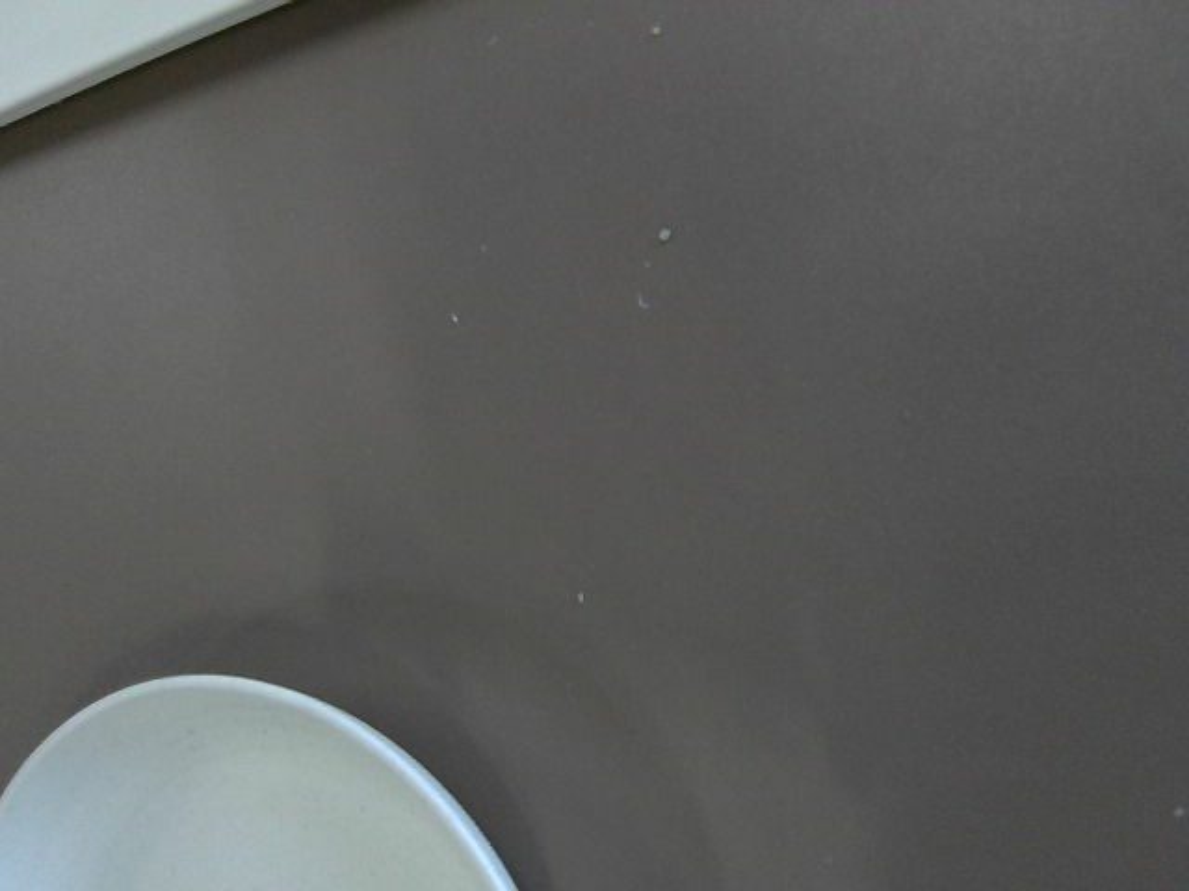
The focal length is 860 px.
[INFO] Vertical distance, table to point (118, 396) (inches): 0.0
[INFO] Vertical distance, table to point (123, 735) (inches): 0.8
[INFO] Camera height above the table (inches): 8.0
